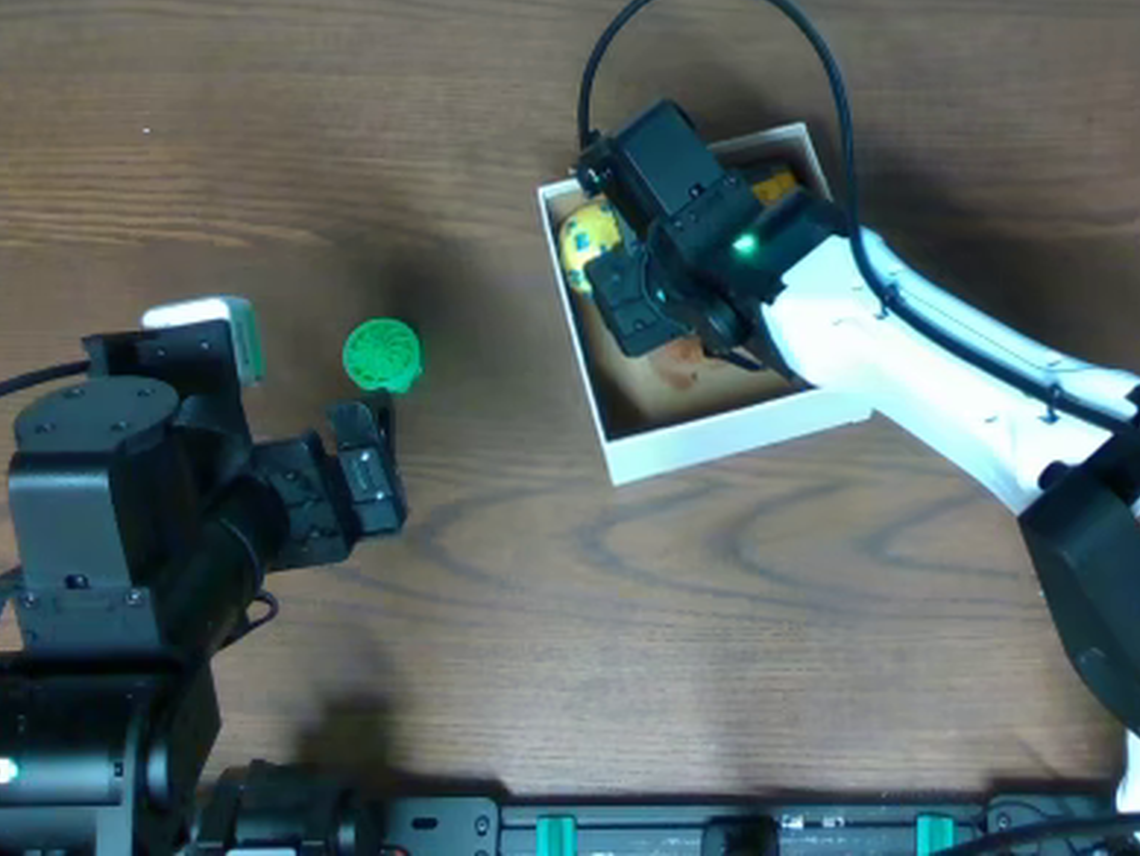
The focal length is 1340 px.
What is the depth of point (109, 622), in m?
0.478
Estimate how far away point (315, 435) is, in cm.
59.1
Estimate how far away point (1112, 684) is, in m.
0.514
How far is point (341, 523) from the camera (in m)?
0.600
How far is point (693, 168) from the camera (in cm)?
67.9
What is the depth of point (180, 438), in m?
0.493
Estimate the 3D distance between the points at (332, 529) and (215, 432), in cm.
7.0
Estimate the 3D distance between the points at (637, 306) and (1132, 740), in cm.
36.0
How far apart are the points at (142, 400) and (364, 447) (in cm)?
13.3
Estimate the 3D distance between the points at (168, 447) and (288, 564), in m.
0.142
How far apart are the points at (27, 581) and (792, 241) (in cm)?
35.0
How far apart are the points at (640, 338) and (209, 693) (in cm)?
37.0
